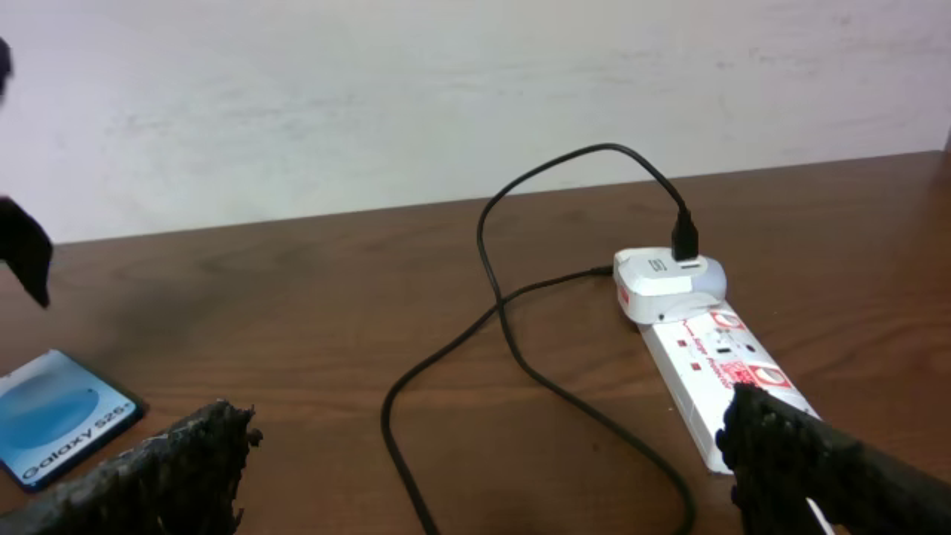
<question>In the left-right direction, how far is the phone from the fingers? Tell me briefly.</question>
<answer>Something like 29.7cm left.</answer>
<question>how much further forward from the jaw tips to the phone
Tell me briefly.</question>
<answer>19.8cm ahead.</answer>
